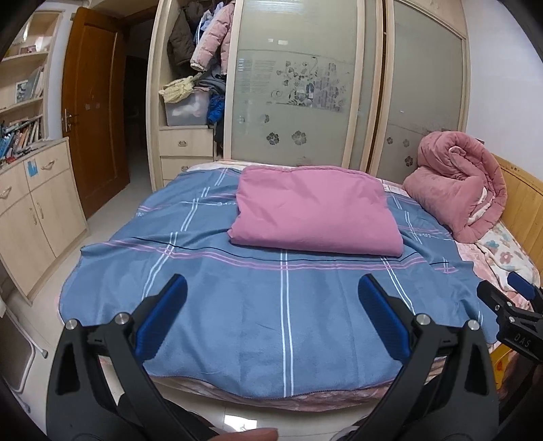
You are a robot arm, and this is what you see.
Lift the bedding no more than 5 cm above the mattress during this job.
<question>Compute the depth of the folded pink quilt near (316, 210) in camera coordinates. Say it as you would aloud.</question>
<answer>twenty-two inches</answer>
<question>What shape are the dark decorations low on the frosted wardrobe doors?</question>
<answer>Paw prints</answer>
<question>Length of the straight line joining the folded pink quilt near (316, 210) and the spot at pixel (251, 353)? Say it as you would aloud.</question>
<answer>sixteen inches</answer>
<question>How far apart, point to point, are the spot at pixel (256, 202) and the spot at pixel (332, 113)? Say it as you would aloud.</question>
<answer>thirty-six inches</answer>
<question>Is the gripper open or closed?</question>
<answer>The gripper is open.</answer>
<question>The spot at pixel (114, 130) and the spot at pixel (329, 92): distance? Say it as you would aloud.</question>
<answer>eighty-two inches</answer>
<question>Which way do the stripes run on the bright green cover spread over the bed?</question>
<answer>The cover on the bed is blue, not bright green, and its white stripes run roughly from the head of the bed to the foot.</answer>
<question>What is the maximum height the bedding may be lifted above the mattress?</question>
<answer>The bedding may be lifted at most 5 cm above the mattress.</answer>
